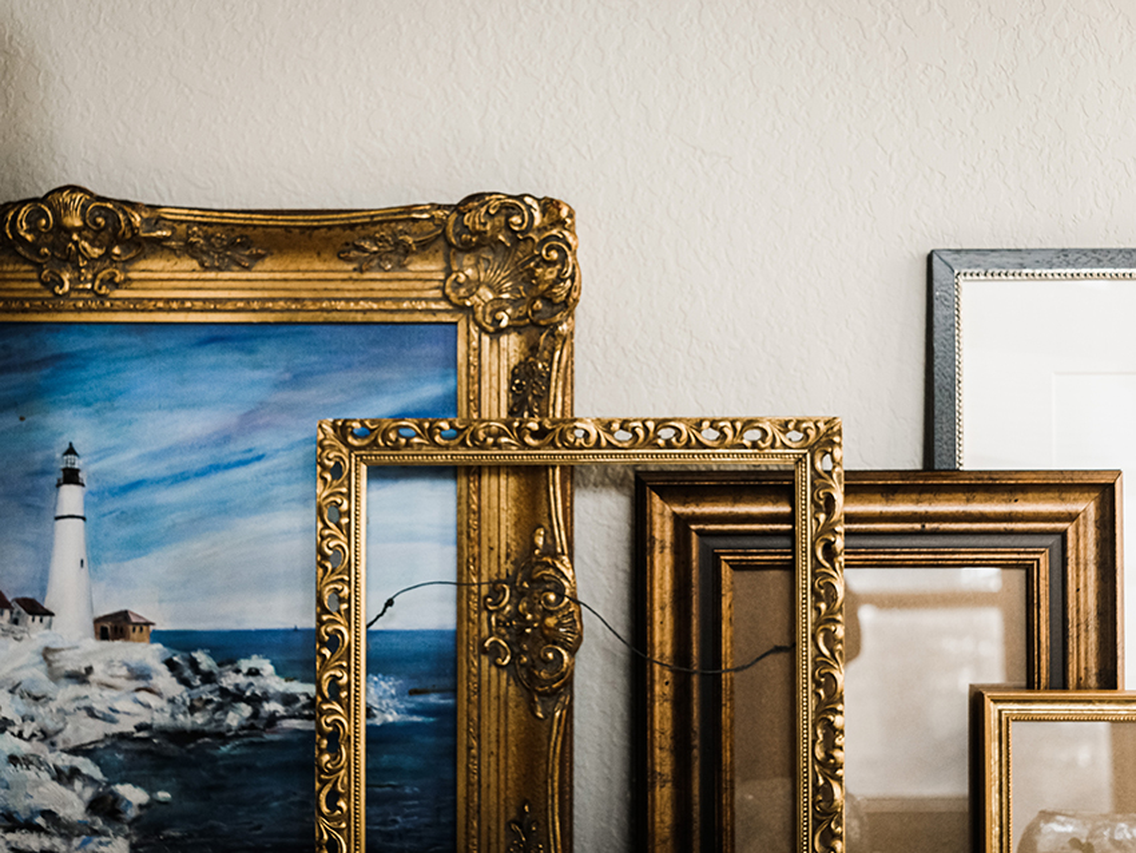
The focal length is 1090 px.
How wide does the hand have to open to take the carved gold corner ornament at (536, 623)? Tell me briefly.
Maybe 0.069 m.
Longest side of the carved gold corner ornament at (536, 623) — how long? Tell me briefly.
Maybe 0.140 m.
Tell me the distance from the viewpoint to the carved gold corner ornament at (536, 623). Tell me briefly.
Around 0.811 m.
